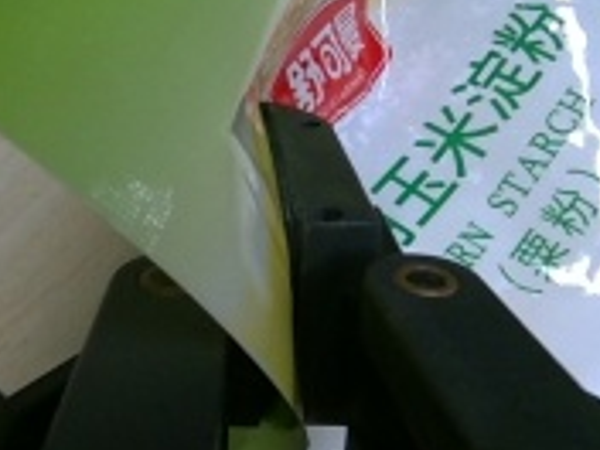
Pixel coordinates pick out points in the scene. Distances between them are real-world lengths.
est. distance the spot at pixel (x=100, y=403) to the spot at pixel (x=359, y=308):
3 centimeters.
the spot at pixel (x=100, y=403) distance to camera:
6 centimeters.
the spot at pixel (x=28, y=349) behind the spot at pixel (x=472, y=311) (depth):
4 centimeters.
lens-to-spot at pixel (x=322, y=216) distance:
8 centimeters.
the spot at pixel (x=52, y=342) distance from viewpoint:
12 centimeters.
